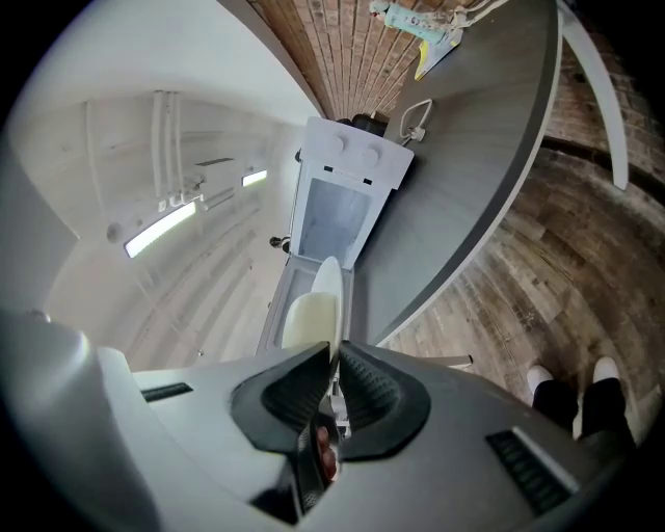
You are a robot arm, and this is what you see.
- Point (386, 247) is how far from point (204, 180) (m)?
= 2.839
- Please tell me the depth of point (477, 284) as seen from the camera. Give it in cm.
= 74.7
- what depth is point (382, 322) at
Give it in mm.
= 302
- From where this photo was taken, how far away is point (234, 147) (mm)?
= 2467
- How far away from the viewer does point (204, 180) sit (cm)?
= 179.4
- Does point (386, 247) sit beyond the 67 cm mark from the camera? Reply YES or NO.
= NO
